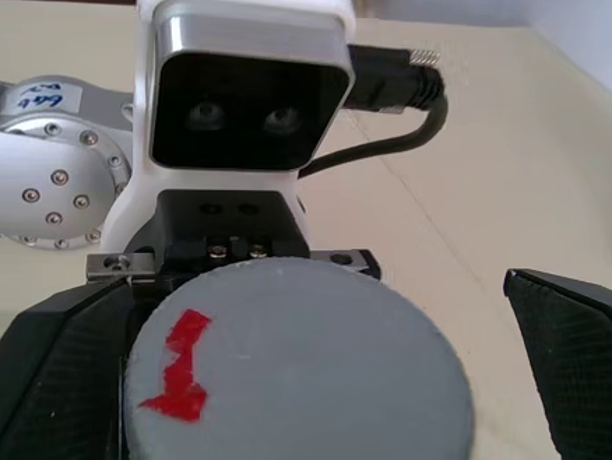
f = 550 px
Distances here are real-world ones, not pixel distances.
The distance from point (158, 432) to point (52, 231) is 147 millimetres.
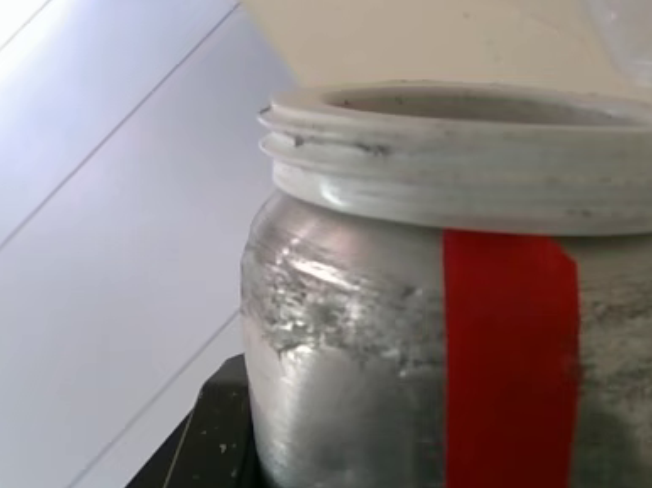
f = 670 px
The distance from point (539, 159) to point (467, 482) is 28 millimetres.
